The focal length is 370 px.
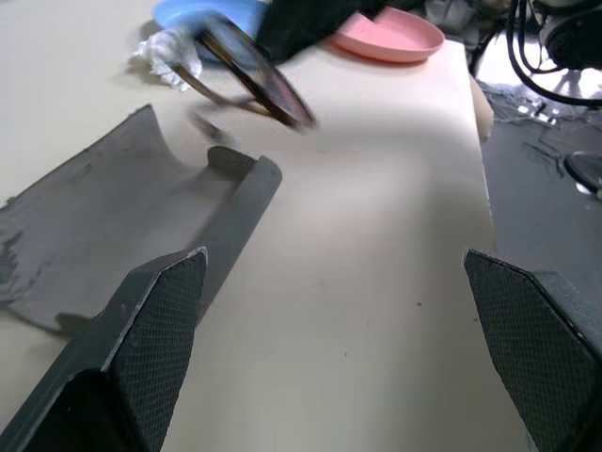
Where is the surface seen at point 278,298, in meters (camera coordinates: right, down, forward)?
(-0.013, 0.041, 0.214)

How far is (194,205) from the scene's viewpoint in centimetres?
25.2

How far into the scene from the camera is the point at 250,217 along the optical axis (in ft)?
0.726

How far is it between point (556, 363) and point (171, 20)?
54.1 cm

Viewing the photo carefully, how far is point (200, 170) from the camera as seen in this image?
27.9cm

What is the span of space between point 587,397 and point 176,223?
22.2 cm

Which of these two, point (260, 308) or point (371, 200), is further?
point (371, 200)

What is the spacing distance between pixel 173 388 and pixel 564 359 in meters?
0.073

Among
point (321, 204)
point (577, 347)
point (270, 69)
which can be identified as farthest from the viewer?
point (321, 204)

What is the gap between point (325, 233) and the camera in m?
0.258

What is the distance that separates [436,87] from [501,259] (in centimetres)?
45.5

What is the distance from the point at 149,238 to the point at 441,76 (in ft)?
1.481

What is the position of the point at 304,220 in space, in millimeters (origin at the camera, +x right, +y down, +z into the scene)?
(2, -5, 263)

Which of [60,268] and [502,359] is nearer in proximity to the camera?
[502,359]

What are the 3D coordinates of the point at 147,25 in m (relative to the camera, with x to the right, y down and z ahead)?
(-0.196, -0.257, 0.469)

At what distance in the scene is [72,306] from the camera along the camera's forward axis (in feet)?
0.620

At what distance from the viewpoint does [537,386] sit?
7.0 centimetres

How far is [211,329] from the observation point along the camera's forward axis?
0.633 ft

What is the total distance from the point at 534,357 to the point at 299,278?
16.2 cm

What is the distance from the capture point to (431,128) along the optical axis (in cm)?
39.7

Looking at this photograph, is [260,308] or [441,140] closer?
[260,308]

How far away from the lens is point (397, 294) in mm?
230

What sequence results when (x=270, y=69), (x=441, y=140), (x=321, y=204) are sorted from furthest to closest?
(x=441, y=140), (x=321, y=204), (x=270, y=69)
